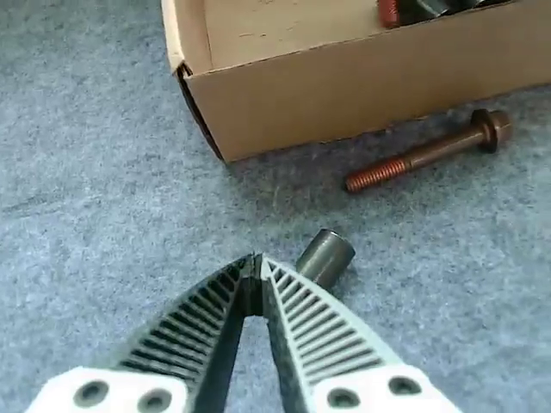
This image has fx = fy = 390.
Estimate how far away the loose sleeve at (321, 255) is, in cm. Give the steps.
Physical span ≈ 1.7 cm
Endpoints: (308, 245), (342, 271)
Apparent span = sqrt((342 - 308)^2 + (271 - 245)^2) = 43 px
Distance = focal length * physical span / apparent span = 390 * 1.7 / 43 = 15.4 cm
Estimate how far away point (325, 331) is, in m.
0.093
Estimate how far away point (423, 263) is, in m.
0.160
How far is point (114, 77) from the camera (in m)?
0.235
